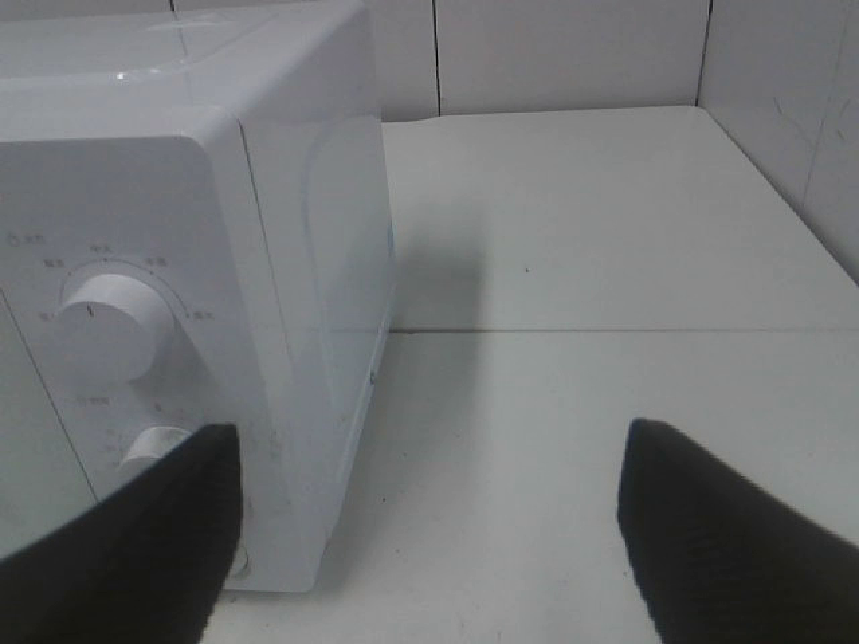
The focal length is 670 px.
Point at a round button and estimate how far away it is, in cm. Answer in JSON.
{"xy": [114, 328], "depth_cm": 23.5}
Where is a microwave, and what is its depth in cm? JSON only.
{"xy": [197, 235], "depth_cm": 23.2}
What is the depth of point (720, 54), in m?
0.887
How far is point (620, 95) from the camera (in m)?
0.991
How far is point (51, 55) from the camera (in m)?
0.343
